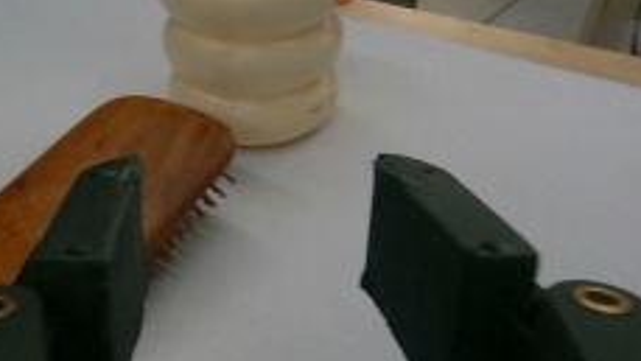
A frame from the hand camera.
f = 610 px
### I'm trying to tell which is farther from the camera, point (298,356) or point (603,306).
point (298,356)

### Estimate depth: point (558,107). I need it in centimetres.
approximately 40.5 cm

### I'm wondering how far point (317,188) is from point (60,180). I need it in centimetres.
approximately 13.4 cm

